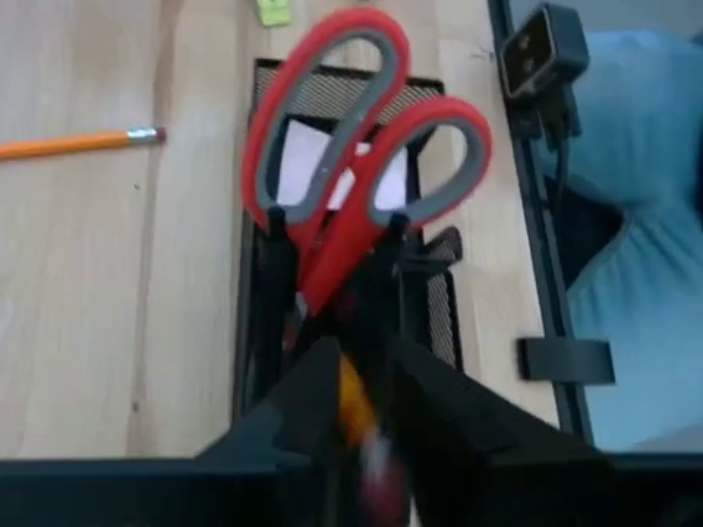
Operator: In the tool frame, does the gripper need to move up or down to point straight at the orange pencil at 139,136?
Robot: Go up.
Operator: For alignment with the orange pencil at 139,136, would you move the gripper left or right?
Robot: Pretty sure it's left.
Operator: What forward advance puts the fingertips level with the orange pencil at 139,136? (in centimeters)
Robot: 18.0cm along the approach axis.
